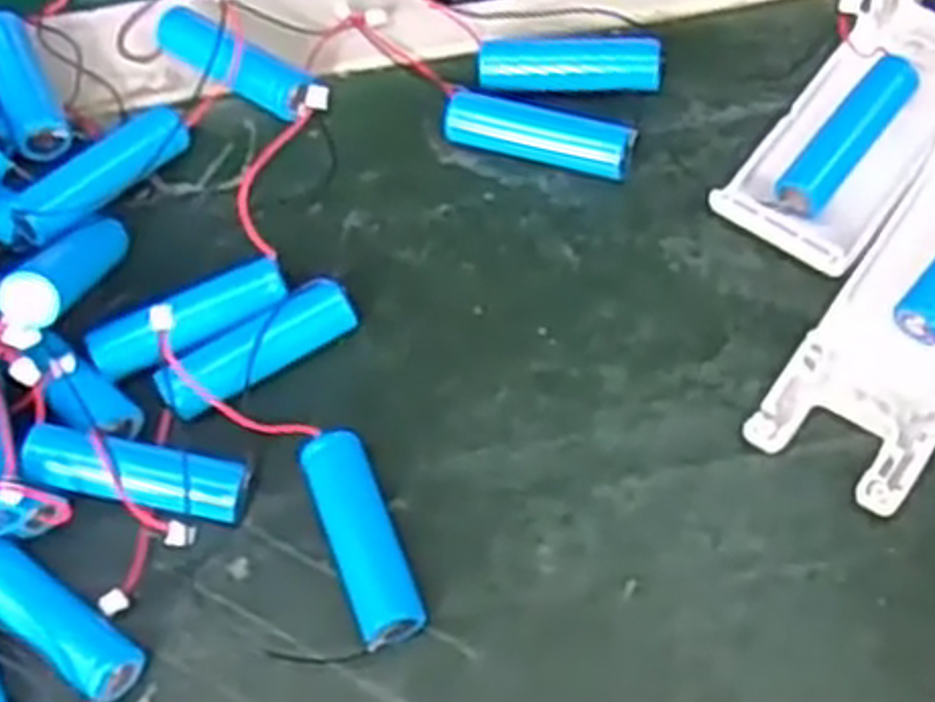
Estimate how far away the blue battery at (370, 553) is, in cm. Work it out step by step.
Edges: (322, 431), (399, 640)
True span ≈ 5.2 cm
Span in the image = √((399 - 322)² + (640 - 431)²) = 223 px
Focal length ≈ 1310 px
Distance from the camera = focal length · true span / span in the image = 1310 · 5.2 / 223 = 30.5 cm
